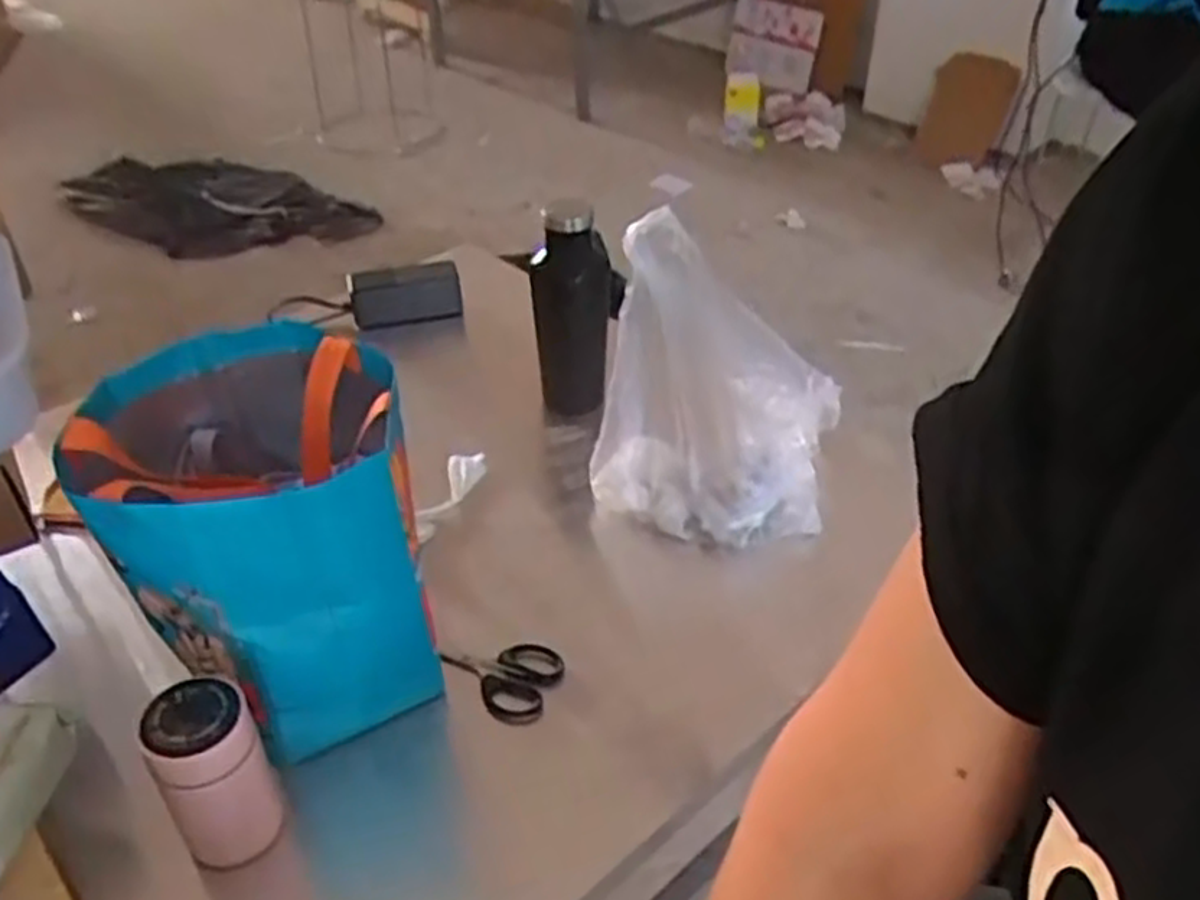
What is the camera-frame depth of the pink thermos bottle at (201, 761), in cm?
63.1
